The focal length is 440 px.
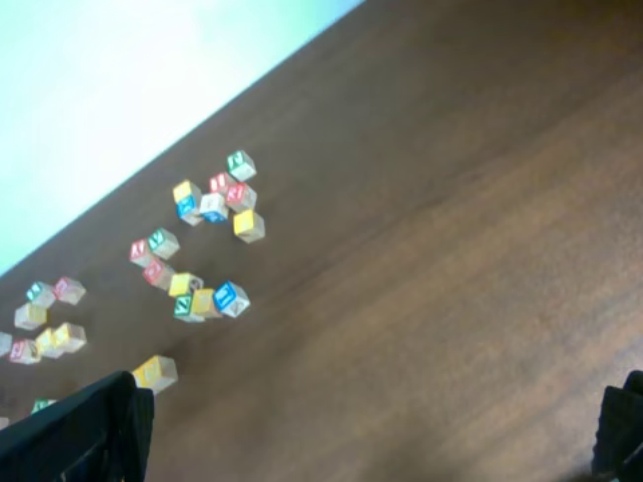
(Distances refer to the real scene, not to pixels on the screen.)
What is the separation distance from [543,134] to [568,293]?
20.0 centimetres

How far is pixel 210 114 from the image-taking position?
800mm

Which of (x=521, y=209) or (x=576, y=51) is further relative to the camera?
(x=576, y=51)

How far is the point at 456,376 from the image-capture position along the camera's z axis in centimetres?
43.4

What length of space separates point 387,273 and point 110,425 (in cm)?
44.8

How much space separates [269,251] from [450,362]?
11.28 inches

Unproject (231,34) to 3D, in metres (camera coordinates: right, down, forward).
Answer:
(-0.144, -0.333, 0.708)

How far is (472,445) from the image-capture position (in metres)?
0.403

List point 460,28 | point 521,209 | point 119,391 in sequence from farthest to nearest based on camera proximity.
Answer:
point 460,28
point 521,209
point 119,391

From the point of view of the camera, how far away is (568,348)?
399 millimetres

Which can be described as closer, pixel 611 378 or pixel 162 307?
pixel 611 378

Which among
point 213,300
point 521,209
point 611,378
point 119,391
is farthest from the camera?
point 213,300

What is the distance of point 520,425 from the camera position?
0.392 m

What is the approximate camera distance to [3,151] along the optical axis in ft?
2.320

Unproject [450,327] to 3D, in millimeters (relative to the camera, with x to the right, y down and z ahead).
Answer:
(139, 93, 457)

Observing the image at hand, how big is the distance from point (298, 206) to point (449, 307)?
260 millimetres

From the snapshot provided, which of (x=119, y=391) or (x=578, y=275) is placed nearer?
(x=119, y=391)

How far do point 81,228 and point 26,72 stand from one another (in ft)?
0.934

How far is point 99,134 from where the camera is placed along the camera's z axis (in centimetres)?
74.6

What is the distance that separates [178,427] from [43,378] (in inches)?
11.45

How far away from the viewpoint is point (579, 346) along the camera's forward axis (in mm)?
396

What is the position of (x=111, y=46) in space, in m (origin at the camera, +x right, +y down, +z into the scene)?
(-0.306, -0.286, 0.656)

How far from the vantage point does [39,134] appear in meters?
0.709
